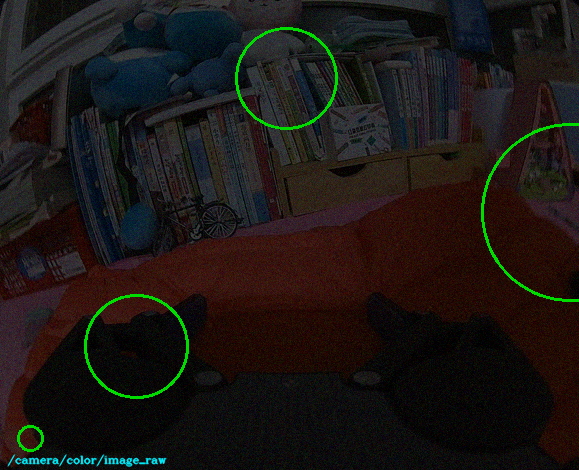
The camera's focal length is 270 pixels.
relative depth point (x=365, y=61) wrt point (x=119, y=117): 3.3 in.
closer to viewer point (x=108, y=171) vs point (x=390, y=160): Point (x=108, y=171).
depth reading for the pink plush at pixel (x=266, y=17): 16.3 in.
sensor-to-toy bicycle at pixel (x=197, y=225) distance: 17.0 in.
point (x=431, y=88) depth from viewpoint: 18.0 in.
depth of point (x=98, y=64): 11.4 in.
